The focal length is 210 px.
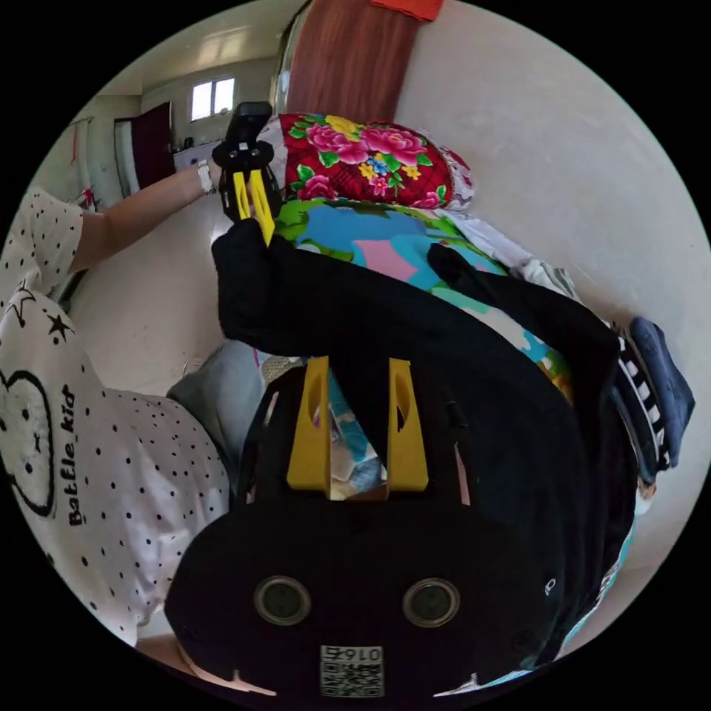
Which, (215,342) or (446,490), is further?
(215,342)

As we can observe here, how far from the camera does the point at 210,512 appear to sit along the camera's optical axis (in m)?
0.241

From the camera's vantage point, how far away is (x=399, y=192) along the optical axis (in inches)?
28.79

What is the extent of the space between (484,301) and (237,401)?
0.678m

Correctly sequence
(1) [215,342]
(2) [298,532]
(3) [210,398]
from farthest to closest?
(1) [215,342] > (3) [210,398] > (2) [298,532]

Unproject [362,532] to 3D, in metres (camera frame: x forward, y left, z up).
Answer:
(0.043, -0.001, -0.044)

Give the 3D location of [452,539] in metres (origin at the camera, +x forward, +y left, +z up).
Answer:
(0.039, -0.024, -0.046)

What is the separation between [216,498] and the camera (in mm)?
272

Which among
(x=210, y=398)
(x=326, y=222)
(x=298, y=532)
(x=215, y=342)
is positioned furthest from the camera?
(x=215, y=342)

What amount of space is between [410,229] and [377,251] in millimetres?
272

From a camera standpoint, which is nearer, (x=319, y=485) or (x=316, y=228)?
(x=319, y=485)

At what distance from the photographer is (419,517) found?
0.149 feet

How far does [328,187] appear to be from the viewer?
61.1 centimetres

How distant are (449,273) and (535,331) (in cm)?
29.9

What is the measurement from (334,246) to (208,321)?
1.172 metres

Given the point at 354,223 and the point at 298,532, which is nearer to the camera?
the point at 298,532

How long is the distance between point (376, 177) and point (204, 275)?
152.4cm

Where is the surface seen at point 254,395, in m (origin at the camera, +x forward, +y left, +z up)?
(0.484, 0.265, -0.083)

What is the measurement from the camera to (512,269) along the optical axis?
1.995 feet

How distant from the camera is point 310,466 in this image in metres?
0.064

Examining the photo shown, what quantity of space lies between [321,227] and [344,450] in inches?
23.47

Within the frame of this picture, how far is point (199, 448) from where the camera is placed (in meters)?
0.303

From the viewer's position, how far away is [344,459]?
23.5 centimetres
